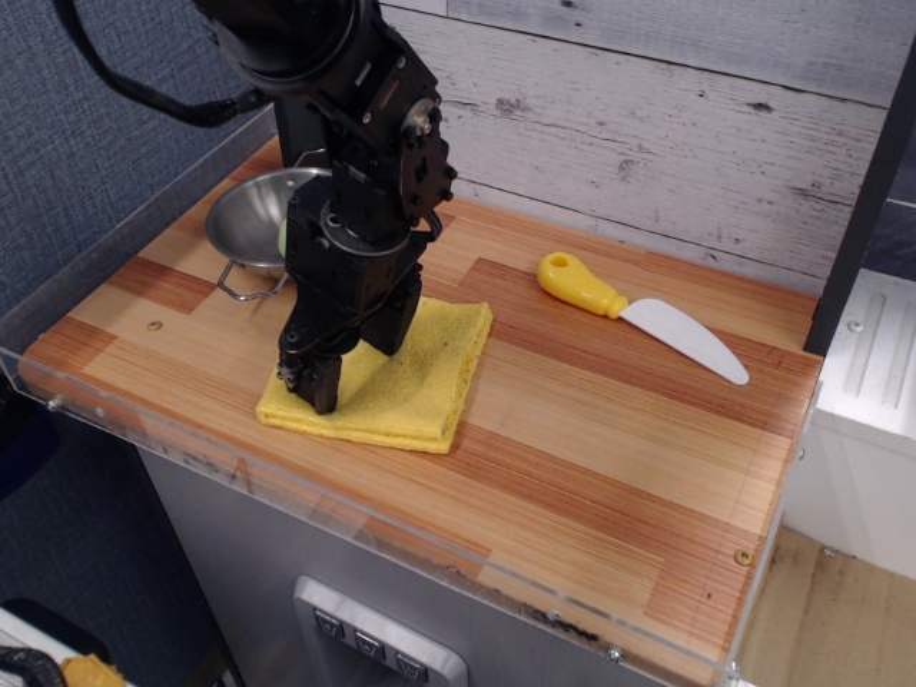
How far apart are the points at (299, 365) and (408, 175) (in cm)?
11.1
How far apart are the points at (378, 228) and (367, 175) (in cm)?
2.6
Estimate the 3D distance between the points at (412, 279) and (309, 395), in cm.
7.9
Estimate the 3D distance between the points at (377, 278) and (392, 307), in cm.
5.5
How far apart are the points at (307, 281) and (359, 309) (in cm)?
3.1
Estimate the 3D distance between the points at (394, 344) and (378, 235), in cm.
11.1
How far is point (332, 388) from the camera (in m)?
0.420
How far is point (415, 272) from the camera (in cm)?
45.8
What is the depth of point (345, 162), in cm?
35.6
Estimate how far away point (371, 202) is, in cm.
35.9
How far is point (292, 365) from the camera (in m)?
0.400
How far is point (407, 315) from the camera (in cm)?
45.1
